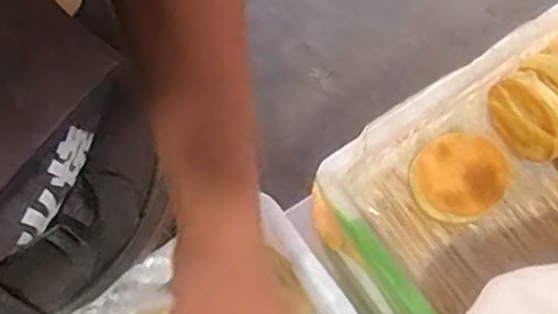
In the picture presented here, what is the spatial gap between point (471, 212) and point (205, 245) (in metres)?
0.393

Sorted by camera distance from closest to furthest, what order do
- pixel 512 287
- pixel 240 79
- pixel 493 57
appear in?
pixel 240 79
pixel 512 287
pixel 493 57

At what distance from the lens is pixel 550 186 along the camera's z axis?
2.367 ft

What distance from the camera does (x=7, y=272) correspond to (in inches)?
15.93

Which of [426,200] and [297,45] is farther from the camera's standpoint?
[297,45]

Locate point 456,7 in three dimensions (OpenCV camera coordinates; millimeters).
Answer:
(480, -404, 1752)

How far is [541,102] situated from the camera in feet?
2.127

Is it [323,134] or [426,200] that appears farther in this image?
[323,134]

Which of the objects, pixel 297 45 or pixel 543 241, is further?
pixel 297 45

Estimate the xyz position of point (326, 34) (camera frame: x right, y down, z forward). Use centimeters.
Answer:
(12.5, -32.4, 172.9)

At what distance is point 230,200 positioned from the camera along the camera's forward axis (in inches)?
14.32

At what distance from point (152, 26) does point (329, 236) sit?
1.034 feet

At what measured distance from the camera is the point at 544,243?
69.3cm

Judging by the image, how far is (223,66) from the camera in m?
0.400

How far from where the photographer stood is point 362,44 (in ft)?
5.639

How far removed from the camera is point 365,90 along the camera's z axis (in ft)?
5.419

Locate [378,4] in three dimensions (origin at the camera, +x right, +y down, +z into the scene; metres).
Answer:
(0.272, -0.418, 1.779)

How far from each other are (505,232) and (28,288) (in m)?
0.483

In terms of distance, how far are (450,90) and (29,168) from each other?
0.411m

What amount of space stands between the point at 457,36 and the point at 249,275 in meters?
1.484

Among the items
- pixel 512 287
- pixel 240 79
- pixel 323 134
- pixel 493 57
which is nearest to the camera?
pixel 240 79

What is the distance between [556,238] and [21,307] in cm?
52.7

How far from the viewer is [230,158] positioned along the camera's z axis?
38.0 centimetres
